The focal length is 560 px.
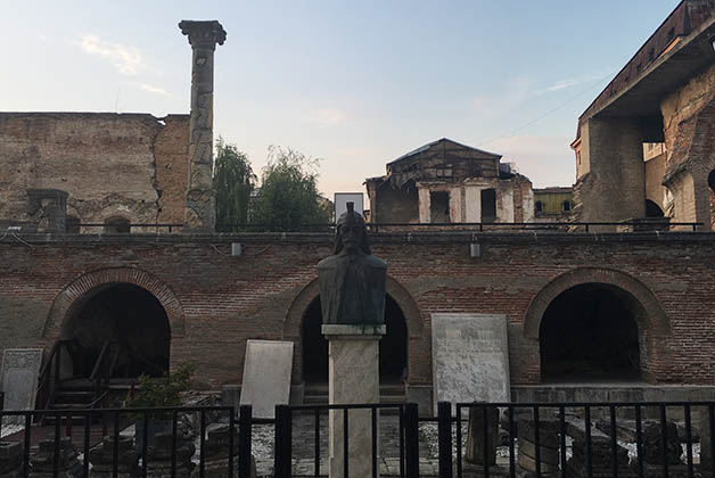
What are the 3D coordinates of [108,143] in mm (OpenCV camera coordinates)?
(-9070, -3466, 20266)

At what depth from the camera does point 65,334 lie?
36.0 ft

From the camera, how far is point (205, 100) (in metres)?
13.1

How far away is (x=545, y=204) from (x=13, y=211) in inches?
1123

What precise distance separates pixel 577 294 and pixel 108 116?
669 inches

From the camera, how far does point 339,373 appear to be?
4.62 meters

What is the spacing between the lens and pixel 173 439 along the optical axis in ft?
12.0

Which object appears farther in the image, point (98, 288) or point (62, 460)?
point (98, 288)

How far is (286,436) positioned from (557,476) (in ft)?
13.8

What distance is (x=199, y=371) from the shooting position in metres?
10.7

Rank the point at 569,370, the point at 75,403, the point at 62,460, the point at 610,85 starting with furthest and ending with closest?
the point at 610,85, the point at 569,370, the point at 75,403, the point at 62,460

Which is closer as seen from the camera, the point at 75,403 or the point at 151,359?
the point at 75,403

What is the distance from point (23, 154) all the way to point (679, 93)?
71.5ft

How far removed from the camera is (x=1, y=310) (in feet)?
35.4

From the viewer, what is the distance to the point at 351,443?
455 centimetres

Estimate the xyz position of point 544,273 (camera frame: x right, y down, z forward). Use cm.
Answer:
(368, 68, 1091)

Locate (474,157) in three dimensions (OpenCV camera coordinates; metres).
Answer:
(5.82, -4.06, 27.70)

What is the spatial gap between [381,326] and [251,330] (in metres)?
6.61

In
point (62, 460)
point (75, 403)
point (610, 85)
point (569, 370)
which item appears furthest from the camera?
point (610, 85)

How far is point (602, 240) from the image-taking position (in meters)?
10.9

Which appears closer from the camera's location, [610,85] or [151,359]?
[151,359]

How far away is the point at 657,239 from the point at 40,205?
12925mm

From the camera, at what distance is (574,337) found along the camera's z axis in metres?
14.1
